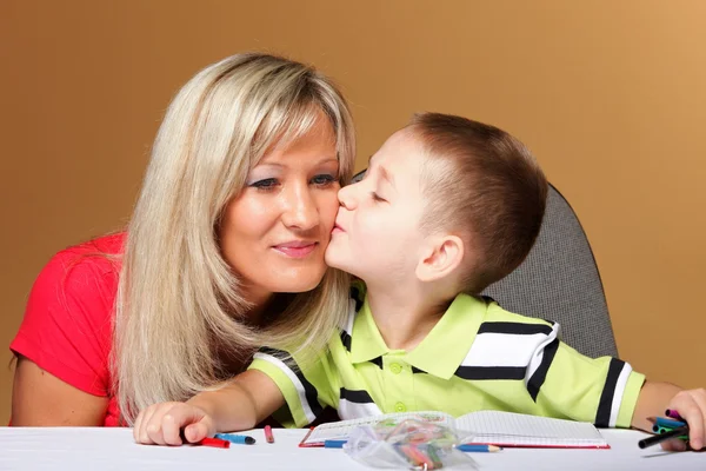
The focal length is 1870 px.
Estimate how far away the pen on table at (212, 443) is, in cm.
167.3
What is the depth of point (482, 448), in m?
1.64
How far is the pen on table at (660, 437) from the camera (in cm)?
163.7
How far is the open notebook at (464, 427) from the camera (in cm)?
169.3
